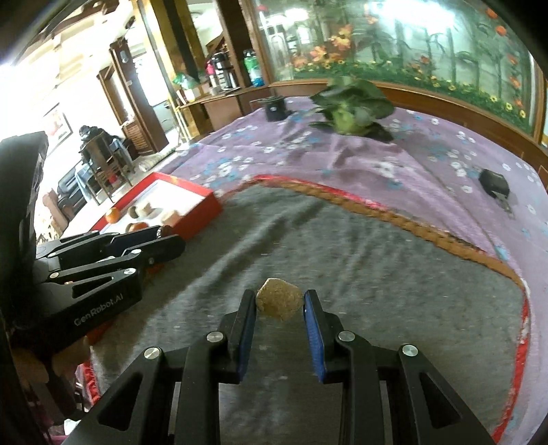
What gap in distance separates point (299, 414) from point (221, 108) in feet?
5.997

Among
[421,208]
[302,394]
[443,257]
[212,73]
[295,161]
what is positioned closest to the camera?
[302,394]

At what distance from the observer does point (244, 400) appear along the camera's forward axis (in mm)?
123

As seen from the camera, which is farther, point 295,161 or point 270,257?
point 295,161

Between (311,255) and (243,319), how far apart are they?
11.8cm

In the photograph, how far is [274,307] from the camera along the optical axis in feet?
0.383

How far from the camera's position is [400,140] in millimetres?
315

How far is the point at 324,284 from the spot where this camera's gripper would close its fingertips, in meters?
0.060

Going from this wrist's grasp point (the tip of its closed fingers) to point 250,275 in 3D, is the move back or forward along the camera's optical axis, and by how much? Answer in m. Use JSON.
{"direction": "forward", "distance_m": 0.066}

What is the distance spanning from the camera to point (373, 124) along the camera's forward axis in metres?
0.327

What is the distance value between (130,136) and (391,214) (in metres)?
4.912

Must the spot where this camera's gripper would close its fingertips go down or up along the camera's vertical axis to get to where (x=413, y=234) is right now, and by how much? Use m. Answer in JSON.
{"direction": "up", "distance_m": 0.045}

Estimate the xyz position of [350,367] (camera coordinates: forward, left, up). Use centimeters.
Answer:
(6.1, -2.5, -4.3)

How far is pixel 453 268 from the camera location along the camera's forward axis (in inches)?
5.72

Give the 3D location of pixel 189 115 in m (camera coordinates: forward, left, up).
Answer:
(1.780, 0.910, 1.348)

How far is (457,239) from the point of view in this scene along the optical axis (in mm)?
157

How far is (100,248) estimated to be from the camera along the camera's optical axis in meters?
0.129

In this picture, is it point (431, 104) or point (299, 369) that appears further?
point (431, 104)

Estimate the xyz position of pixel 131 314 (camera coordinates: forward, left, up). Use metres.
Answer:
(0.187, 0.164, -0.080)

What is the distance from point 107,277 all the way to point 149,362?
0.191ft

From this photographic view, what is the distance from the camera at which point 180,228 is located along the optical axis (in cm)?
22.7

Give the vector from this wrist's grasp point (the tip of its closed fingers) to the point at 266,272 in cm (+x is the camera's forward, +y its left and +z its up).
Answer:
(6.5, 1.0, 1.0)

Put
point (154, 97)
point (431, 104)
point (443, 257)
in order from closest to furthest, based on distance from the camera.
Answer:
point (443, 257), point (431, 104), point (154, 97)

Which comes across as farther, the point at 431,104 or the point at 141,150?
the point at 141,150

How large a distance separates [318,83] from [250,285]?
53.21 inches

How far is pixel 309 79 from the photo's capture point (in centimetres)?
106.1

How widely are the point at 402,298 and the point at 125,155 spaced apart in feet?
12.683
